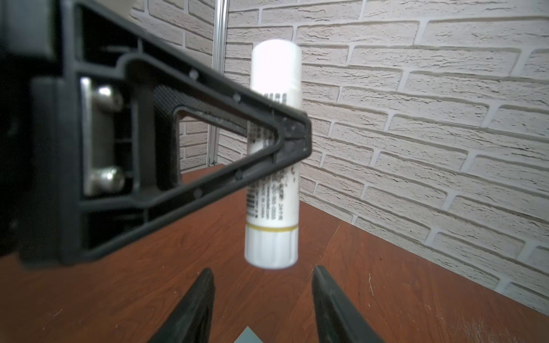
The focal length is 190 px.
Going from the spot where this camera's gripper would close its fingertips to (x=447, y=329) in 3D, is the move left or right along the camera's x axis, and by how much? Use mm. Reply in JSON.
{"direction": "right", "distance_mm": 305}

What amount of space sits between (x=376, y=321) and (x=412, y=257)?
0.237 meters

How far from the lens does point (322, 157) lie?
23.83 inches

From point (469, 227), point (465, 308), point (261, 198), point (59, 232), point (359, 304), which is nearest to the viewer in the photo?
point (59, 232)

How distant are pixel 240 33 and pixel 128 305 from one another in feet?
2.510

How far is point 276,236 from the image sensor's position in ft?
0.259

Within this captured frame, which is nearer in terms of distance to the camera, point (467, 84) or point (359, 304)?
point (359, 304)

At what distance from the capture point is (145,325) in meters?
0.253

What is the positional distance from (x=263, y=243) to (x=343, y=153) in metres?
0.547

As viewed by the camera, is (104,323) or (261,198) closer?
(261,198)

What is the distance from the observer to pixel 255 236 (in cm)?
8.1

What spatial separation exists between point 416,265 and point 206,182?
568mm

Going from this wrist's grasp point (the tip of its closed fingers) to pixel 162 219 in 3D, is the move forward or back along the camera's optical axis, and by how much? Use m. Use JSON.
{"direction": "back", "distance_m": 0.038}

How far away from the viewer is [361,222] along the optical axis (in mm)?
568

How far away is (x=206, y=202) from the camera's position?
0.208 ft

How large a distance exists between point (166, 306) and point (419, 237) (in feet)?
1.917

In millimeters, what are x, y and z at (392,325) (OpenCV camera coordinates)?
(207, 236, 306)

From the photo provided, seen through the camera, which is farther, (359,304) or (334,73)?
(334,73)

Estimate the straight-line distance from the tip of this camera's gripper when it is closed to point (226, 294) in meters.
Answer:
0.265

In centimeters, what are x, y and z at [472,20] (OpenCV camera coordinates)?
(41.4, -27.1, 38.1)

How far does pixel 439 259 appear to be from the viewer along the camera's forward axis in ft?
1.564

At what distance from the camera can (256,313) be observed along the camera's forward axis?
29.1 cm

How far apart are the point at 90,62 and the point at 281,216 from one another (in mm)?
75

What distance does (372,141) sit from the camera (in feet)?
1.706

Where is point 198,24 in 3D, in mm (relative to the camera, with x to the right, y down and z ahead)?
(-218, -453, 653)

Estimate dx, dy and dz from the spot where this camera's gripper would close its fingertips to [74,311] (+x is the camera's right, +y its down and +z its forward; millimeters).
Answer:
(-250, 129, 161)

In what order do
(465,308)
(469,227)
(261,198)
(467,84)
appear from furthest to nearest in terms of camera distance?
(469,227) → (467,84) → (465,308) → (261,198)
